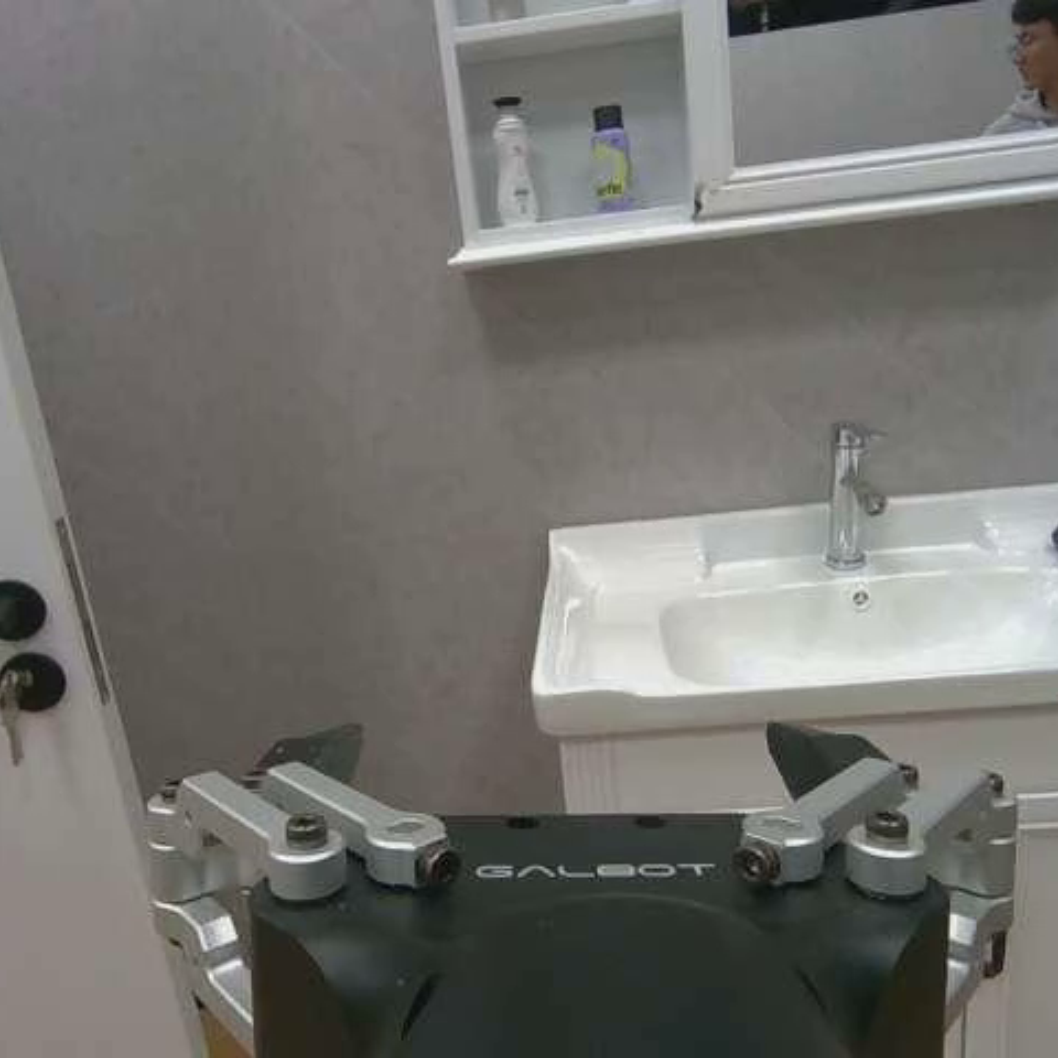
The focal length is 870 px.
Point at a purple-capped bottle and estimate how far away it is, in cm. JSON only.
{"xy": [611, 162], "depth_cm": 101.7}
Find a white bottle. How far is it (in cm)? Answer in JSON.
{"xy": [514, 166], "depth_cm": 103.8}
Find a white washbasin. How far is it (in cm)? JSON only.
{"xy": [695, 686], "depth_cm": 75.2}
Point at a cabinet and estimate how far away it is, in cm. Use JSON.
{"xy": [563, 232], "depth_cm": 103.0}
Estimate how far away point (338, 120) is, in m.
1.111
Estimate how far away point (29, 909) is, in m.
0.754
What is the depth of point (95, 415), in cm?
124.0
